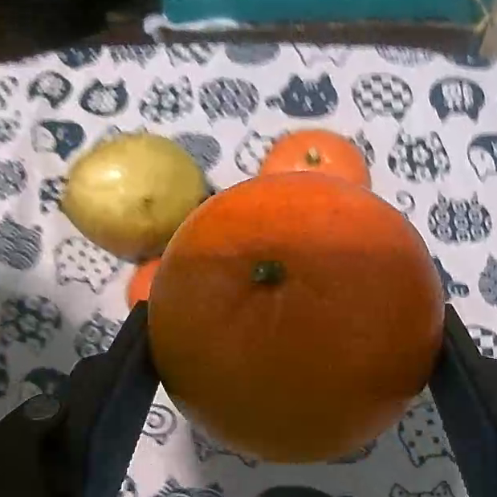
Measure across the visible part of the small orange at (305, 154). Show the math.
Physical size ~ 5.3 cm
Edge pixels: (270, 150), (366, 161)
Apparent size = sqrt((366 - 270)**2 + (161 - 150)**2) = 97 px
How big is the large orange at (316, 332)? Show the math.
Physical size ~ 5.9 cm
Edge pixels: (177, 230), (410, 401)
Apparent size = sqrt((410 - 177)**2 + (401 - 230)**2) = 289 px
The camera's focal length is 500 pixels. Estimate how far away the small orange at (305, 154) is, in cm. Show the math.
Depth = focal length * physical size / apparent size = 500 * 5.3 / 97 = 27.3 cm
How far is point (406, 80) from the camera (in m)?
0.34
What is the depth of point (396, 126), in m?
0.33
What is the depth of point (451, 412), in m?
0.09
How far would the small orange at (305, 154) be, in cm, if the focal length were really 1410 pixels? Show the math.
Depth = focal length * physical size / apparent size = 1410 * 5.3 / 97 = 77.0 cm
